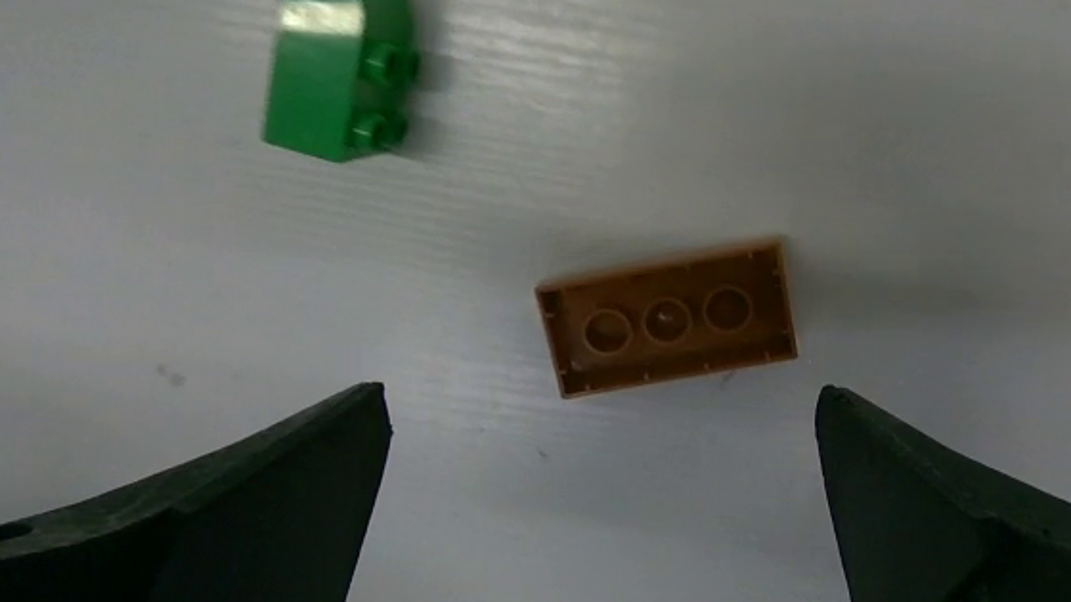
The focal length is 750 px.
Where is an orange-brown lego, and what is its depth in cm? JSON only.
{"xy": [699, 314], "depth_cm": 19.8}
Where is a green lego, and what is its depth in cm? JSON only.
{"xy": [347, 58], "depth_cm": 16.3}
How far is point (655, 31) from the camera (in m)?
0.19
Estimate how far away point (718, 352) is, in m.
0.20
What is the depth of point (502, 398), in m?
0.22
